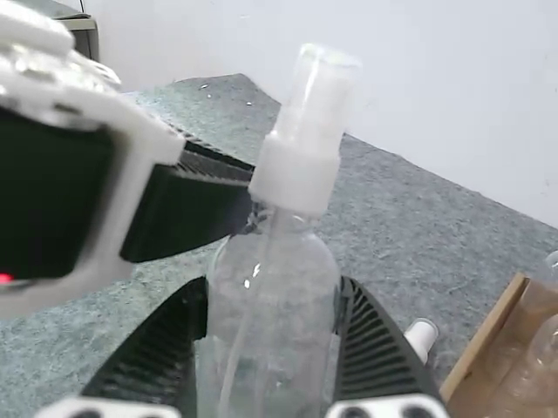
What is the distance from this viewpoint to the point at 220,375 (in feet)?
0.391

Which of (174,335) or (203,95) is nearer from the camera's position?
(174,335)

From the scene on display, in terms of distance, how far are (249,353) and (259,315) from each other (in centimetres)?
1.3

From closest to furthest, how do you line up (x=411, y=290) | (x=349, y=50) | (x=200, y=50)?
(x=411, y=290)
(x=349, y=50)
(x=200, y=50)

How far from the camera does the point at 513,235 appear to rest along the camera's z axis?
0.366 metres

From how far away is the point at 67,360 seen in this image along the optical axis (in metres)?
0.223

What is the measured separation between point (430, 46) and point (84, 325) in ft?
1.296

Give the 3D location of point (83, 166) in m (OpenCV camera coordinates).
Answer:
(-0.047, -0.010, 0.091)

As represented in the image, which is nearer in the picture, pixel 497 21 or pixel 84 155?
pixel 84 155

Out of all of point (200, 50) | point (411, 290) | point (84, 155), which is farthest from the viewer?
point (200, 50)

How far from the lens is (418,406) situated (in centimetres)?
7.4

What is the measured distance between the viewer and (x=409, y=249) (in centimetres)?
32.5

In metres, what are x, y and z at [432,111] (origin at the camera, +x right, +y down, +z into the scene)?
(0.157, -0.105, 0.424)

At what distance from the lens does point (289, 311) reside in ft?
0.369

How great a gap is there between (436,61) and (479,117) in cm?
7.3

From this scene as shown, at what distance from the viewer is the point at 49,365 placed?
22.0 cm

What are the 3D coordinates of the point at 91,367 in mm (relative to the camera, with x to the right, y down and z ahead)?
(-109, 88, 221)

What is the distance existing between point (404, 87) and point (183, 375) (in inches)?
16.51

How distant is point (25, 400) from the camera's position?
0.204 metres

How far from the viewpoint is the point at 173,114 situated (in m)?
0.496

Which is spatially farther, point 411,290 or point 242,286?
point 411,290

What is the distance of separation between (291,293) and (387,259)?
21.5cm

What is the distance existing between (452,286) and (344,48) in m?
0.313
